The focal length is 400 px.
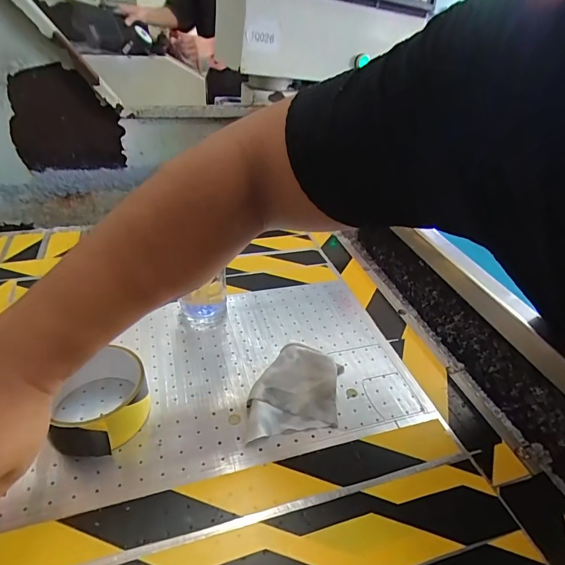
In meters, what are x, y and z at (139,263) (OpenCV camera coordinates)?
(-0.095, -0.013, 0.265)

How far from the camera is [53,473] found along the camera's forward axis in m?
0.311

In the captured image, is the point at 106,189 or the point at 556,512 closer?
the point at 556,512

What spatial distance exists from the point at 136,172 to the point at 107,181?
5.9cm

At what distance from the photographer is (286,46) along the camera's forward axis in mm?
721

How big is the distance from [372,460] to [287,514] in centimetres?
8.6

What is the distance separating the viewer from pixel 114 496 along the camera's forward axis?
0.986 feet

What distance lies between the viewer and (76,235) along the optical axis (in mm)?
606

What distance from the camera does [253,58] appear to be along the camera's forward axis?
2.347 ft

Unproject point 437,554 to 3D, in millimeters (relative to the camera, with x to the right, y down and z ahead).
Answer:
(111, 193, 283)

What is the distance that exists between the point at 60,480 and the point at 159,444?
7.5cm

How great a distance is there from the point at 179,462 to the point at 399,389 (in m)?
0.220

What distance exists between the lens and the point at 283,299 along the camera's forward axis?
0.502m

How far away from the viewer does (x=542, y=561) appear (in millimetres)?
283

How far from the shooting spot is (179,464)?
1.064 feet

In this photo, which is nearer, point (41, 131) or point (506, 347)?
point (506, 347)

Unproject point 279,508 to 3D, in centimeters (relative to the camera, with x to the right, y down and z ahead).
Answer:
(-0.2, 17.1, 30.1)

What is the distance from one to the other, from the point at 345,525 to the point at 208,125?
0.728 metres

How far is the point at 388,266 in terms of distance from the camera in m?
0.641

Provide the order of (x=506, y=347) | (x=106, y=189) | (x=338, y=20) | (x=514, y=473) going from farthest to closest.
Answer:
(x=106, y=189) → (x=338, y=20) → (x=506, y=347) → (x=514, y=473)

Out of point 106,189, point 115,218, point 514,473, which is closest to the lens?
point 115,218

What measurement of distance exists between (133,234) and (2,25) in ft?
2.058

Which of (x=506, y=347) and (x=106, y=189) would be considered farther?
(x=106, y=189)
